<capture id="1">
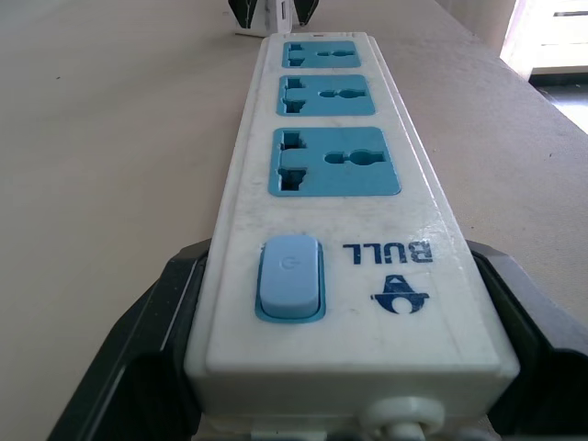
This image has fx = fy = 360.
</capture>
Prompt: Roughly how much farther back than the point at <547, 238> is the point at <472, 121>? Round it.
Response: Approximately 2 inches.

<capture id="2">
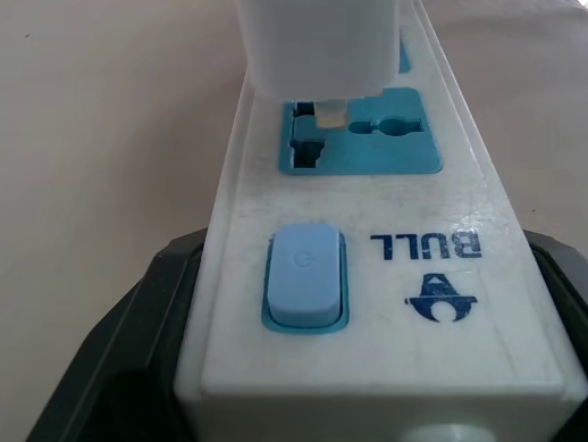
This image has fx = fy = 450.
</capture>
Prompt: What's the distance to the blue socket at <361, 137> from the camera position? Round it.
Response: It's 4 inches away.

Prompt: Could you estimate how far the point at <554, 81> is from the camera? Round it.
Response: 6 inches from the camera.

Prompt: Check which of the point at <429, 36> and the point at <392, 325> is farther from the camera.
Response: Farther: the point at <429, 36>

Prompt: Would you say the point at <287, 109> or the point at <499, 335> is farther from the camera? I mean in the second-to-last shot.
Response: The point at <287, 109> is further away.

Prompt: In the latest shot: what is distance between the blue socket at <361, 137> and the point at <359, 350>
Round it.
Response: They're about 2 inches apart.

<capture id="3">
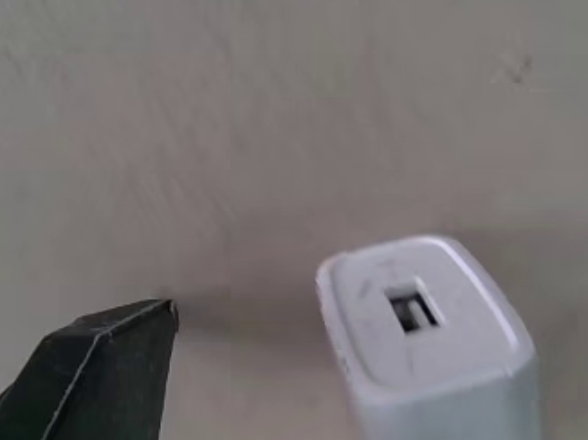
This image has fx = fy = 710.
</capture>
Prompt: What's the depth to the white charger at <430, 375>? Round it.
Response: Maybe 3 inches.

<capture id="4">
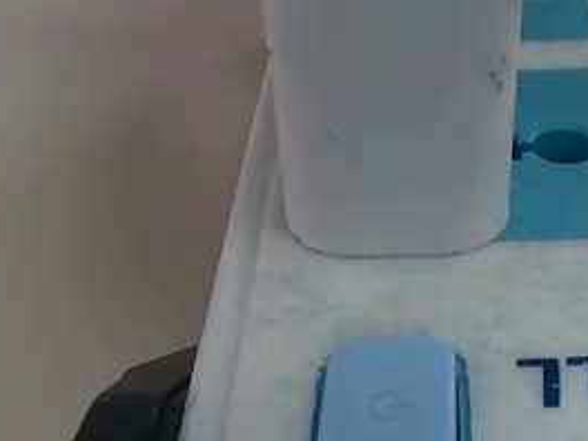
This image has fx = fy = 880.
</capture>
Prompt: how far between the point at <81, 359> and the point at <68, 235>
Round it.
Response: About 1 inch apart.

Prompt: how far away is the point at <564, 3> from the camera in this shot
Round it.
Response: About 5 inches from the camera.

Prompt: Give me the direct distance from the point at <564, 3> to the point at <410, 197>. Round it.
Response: Approximately 2 inches.

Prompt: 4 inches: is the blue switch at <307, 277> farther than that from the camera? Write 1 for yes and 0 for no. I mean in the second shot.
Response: 0

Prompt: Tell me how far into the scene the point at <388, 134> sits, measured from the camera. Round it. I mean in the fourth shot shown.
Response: It's about 3 inches away.

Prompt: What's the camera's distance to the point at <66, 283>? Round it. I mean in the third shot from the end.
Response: Somewhere near 5 inches.

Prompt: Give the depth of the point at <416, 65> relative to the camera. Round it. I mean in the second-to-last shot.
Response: 4 inches or so.

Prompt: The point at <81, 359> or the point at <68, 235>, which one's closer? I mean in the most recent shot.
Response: That's the point at <81, 359>.

